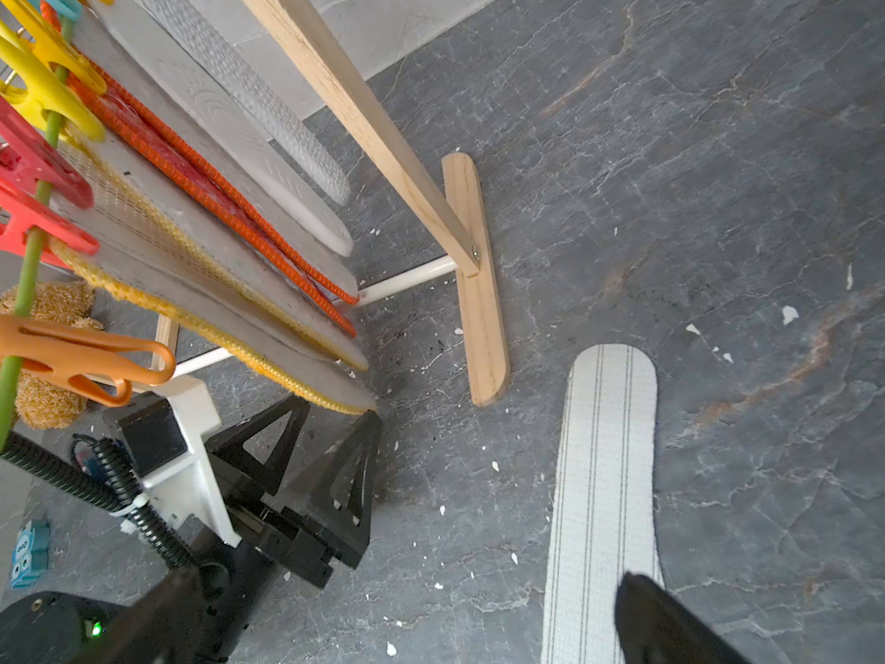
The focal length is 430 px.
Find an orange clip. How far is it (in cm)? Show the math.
Location: (62, 354)
Edges: (65, 388), (76, 327)
Size in the image = sqrt((76 - 65)^2 + (388 - 327)^2) = 62 px
Physical size: about 2.1 cm
Distance = focal length * physical size / size in the image = 430 * 2.1 / 62 = 14.6 cm
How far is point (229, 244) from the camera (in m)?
0.255
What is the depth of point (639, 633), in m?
0.086
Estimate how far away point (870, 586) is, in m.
0.205
